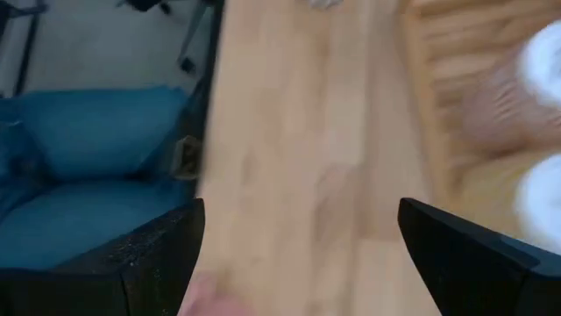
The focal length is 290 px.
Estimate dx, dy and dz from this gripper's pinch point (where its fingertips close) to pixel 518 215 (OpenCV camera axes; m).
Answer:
(0.144, 0.017, 0.072)

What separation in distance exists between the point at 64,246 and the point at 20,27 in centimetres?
196.0

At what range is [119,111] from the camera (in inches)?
22.15

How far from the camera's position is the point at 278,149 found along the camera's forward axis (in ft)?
1.12

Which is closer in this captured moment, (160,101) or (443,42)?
(443,42)

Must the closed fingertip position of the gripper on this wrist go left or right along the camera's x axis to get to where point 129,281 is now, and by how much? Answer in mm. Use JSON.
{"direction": "left", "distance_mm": 43}

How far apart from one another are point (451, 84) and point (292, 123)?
17.6 centimetres

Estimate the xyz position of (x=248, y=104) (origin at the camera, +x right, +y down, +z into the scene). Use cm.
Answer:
(-3.8, -7.0, 36.1)

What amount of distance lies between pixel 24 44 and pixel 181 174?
6.885 feet

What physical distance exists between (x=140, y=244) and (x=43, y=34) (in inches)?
92.90

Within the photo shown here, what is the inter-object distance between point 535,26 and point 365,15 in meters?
0.17

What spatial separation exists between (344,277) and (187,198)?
211 mm

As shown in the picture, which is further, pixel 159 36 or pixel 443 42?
pixel 159 36

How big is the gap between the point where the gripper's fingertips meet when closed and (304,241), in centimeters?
21.8

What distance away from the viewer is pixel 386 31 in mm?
328

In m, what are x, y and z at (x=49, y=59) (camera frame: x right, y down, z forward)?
(-1.387, -0.612, 1.706)

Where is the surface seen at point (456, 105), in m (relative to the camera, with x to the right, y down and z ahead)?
(0.185, -0.057, 0.294)

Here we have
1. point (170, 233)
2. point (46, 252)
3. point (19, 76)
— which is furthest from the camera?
point (19, 76)

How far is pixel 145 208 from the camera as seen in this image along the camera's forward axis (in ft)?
1.69

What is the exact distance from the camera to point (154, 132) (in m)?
0.57

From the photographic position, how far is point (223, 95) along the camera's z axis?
0.37 m

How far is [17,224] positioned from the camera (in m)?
0.51

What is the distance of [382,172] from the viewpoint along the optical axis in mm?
304

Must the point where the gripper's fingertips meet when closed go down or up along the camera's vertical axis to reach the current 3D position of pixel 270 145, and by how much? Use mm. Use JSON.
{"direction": "up", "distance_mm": 37}

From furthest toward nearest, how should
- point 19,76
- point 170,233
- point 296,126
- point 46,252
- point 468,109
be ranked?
point 19,76 → point 46,252 → point 296,126 → point 468,109 → point 170,233

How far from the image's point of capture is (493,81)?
0.731ft

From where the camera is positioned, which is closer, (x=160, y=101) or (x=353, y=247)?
(x=353, y=247)
